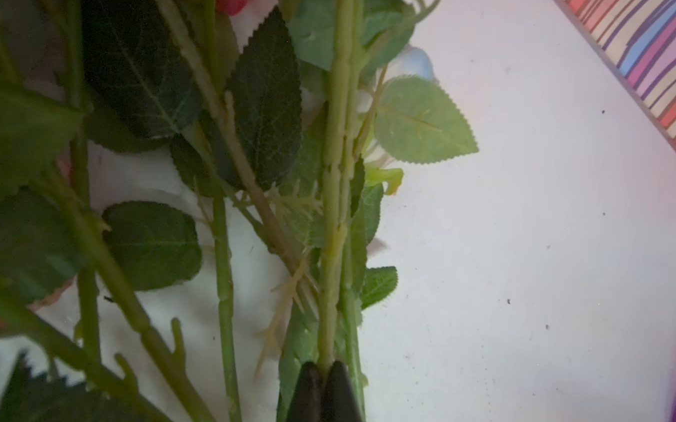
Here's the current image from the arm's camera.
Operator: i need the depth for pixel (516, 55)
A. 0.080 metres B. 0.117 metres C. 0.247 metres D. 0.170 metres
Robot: C
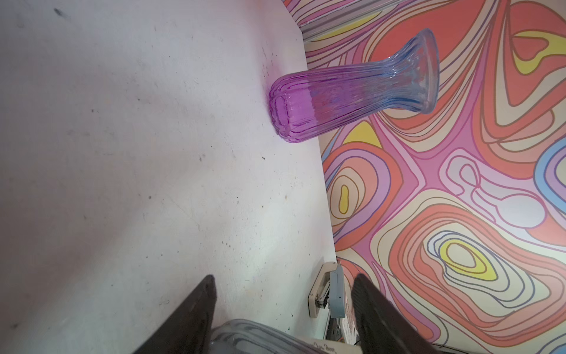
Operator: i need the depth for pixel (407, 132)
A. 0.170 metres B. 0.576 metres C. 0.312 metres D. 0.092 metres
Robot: B
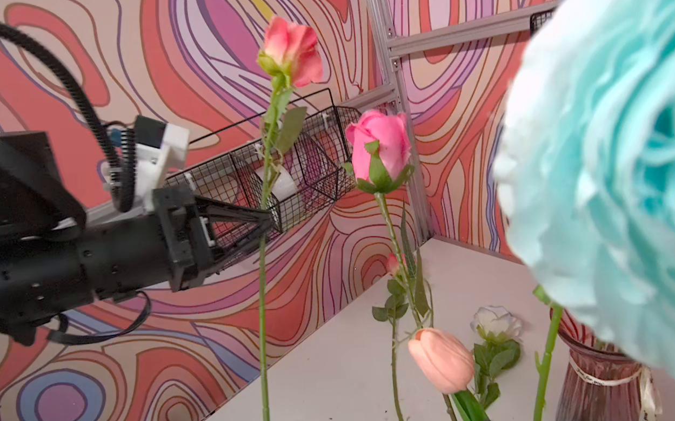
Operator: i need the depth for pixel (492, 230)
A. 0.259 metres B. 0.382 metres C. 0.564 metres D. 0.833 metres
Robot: D
